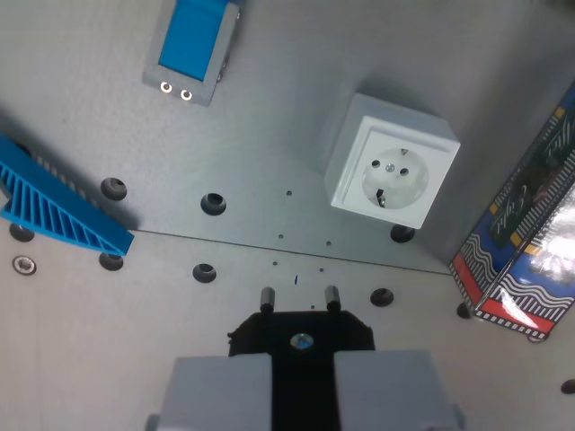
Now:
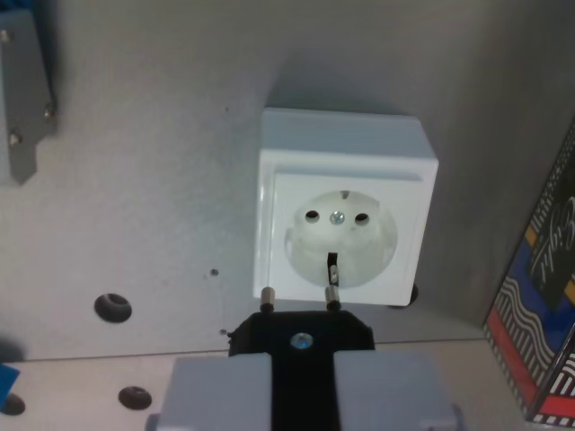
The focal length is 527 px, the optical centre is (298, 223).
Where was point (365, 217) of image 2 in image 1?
[406, 171]
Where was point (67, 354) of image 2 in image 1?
[170, 231]
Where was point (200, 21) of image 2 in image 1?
[334, 32]
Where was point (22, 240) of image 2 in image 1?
[171, 144]
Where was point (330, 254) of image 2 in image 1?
[379, 190]
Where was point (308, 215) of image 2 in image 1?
[373, 163]
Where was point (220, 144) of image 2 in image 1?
[321, 109]
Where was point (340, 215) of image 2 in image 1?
[391, 166]
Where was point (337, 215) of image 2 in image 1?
[390, 167]
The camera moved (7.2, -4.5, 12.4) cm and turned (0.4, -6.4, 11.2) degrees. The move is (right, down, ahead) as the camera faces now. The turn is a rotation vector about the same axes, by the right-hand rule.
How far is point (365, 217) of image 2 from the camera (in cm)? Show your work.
In image 1: (406, 171)
Lens distortion: small
Corrected for the turn = (406, 171) rotated by (-0.4, 6.4, -11.2) degrees = (456, 147)
Parallax in x = 456 - 365 = 91 px
Pixels from centre = 456 - 298 = 158 px
Depth = (focal length * move right - pixels from centre * move ahead) / parallax = (527 * 7.2 - 158 * 12.4) / 91 = (3794.4 - 1959.2) / 91 = 1835.2 / 91 = 20.2 cm
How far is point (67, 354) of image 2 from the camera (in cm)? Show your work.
In image 1: (170, 231)
Lens distortion: small
Corrected for the turn = (170, 231) rotated by (-0.4, 6.4, -11.2) degrees = (235, 253)
Parallax in x = 235 - 67 = 168 px
Pixels from centre = 235 - 298 = -63 px
Depth = (focal length * move right - pixels from centre * move ahead) / parallax = (527 * 7.2 - (-63) * 12.4) / 168 = (3794.4 - (-781.2)) / 168 = 4575.6 / 168 = 27.2 cm
